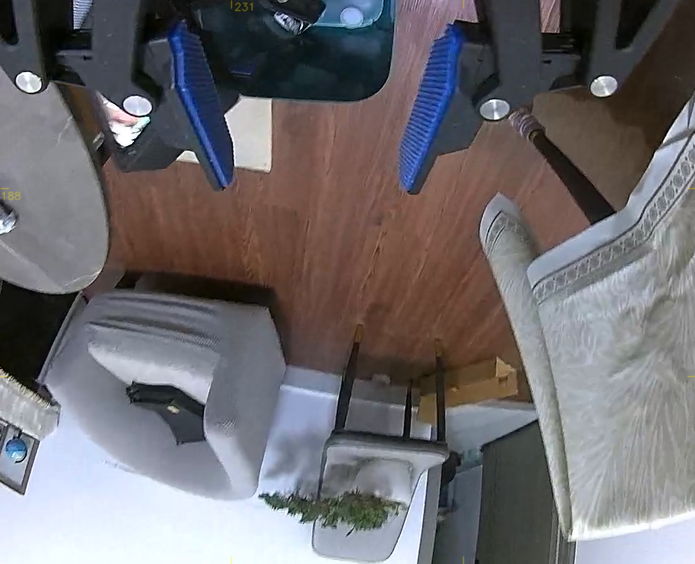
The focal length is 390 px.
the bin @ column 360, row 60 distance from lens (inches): 20.1
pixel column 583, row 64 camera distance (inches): 2.8
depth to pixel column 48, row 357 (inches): 51.0
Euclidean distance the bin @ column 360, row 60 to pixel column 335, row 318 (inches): 38.9
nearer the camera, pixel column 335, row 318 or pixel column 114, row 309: pixel column 114, row 309
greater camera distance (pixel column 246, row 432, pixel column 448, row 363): pixel column 448, row 363
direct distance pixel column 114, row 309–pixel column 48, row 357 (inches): 22.4
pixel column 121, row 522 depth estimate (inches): 47.7
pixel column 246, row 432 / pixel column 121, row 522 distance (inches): 35.5
